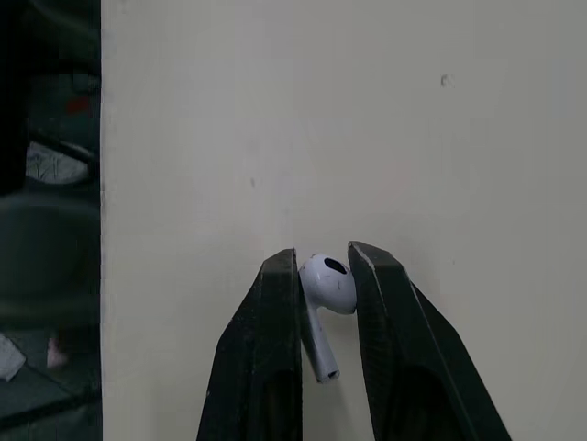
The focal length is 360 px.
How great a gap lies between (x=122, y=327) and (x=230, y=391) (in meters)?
0.07

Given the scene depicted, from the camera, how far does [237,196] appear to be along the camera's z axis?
0.13 meters

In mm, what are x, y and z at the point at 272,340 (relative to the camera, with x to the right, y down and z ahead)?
(-4, 21, 64)

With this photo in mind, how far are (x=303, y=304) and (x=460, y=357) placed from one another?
0.122ft

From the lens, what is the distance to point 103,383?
10.4 cm

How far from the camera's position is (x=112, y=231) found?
120 millimetres

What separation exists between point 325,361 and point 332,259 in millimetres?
25

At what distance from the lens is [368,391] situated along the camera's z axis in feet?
0.25

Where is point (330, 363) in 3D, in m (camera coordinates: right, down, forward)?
(0.009, 0.033, 0.084)

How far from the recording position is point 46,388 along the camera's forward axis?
2.577 feet

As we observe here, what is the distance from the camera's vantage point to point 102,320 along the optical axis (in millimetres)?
111

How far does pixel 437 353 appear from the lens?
0.06m

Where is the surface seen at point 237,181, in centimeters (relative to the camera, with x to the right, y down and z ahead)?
(-2.0, -1.5, 12.9)

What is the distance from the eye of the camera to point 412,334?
65 millimetres

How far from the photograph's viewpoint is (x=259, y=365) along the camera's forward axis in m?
0.06
